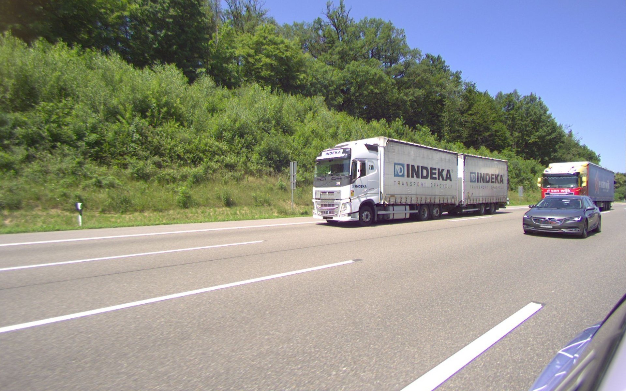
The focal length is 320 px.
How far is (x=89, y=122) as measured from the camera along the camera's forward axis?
61.1ft

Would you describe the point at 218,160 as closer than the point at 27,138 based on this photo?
No

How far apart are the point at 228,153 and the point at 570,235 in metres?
20.3

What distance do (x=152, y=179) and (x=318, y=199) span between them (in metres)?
10.5

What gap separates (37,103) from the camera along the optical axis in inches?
738

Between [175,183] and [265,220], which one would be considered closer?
[265,220]

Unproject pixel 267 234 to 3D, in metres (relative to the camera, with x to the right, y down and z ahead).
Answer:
(-1.45, 1.45, 11.41)

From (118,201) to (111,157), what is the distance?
374 cm

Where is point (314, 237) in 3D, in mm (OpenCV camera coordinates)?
(175, 1451, 10733)

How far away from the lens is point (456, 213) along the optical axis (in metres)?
23.8

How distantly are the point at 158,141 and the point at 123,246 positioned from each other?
13811mm

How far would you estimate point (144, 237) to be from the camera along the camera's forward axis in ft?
34.2

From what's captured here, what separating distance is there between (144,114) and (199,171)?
557cm

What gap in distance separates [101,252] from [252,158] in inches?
691

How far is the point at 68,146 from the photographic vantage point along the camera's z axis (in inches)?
696

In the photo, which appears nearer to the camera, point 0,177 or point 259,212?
point 0,177

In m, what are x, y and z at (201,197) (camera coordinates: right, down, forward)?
(-6.46, 0.31, 19.38)

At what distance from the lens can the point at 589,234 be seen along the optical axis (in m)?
11.9

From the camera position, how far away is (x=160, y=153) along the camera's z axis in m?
20.8

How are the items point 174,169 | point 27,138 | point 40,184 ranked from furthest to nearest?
1. point 174,169
2. point 27,138
3. point 40,184

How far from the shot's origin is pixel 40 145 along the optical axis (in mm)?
16951

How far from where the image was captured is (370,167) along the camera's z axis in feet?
48.3

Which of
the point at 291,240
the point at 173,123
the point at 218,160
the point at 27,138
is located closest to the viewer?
the point at 291,240
